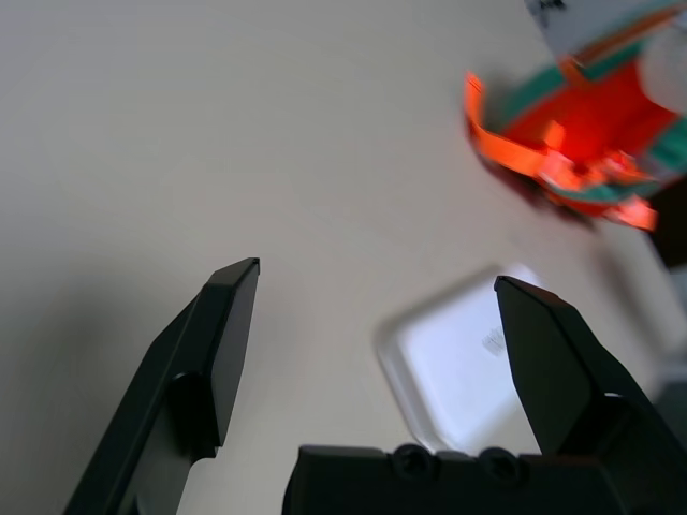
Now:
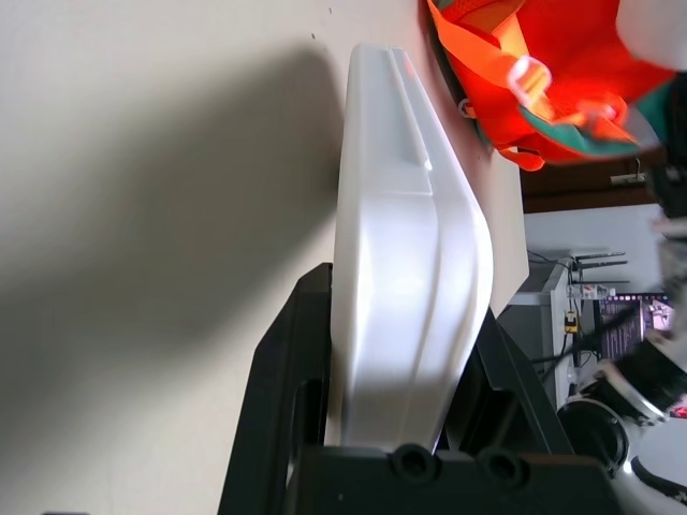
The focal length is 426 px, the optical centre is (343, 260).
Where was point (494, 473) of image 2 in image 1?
on the gripper
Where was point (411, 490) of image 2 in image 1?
on the gripper
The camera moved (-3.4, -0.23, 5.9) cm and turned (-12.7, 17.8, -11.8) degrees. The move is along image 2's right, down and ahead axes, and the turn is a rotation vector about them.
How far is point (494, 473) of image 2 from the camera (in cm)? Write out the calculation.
Match in image 1: it moves with the camera, so can't triangulate
Estimated depth ≈ 6.2 cm
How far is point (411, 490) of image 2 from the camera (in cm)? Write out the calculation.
Match in image 1: it moves with the camera, so can't triangulate
Estimated depth ≈ 5.8 cm
